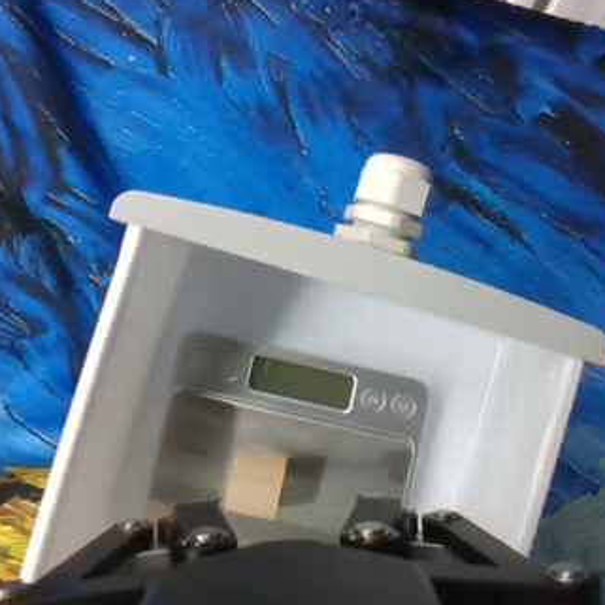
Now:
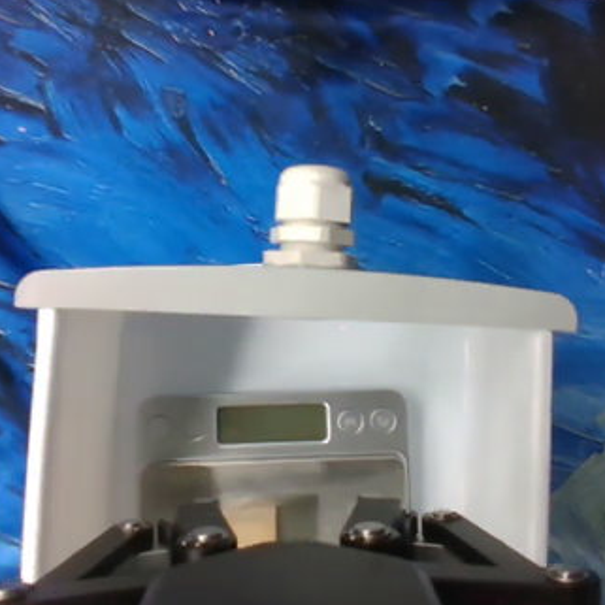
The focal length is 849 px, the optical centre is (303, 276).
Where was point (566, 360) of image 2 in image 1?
[585, 399]
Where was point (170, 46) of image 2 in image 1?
[286, 13]
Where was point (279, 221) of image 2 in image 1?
[357, 199]
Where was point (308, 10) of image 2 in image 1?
[423, 9]
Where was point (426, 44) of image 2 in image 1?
[527, 68]
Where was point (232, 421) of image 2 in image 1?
[266, 370]
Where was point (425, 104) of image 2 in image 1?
[511, 125]
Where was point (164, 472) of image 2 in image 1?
[194, 401]
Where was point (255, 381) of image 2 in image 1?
[295, 340]
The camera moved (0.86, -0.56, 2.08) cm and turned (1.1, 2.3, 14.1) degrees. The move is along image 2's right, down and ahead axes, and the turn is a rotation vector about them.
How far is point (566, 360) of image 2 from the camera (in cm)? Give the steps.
Same point in image 1: (585, 399)
Lens distortion: small
Without the rotation = (585, 399) rotated by (-1.1, -2.3, -14.1) degrees = (572, 346)
Disparity in y = 346 - 360 = -14 px
Pixels from centre = 346 - 276 = 70 px
Depth = (focal length * move down - pixels from centre * move ahead) / disparity = (849 * (-0.56) - 70 * 2.08) / (-14) = (-475.44 - 145.6) / (-14) = -621.04 / (-14) = 44.4 cm
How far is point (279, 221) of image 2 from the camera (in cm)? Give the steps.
Same point in image 1: (357, 199)
Lens distortion: small
Without the rotation = (357, 199) rotated by (-1.1, -2.3, -14.1) degrees = (305, 209)
Disparity in x = 305 - 279 = 26 px
Pixels from centre = 305 - 303 = 2 px
Depth = (focal length * move right - pixels from centre * move ahead) / disparity = (849 * 0.86 - 2 * 2.08) / 26 = (730.14 - 4.16) / 26 = 725.98 / 26 = 27.9 cm
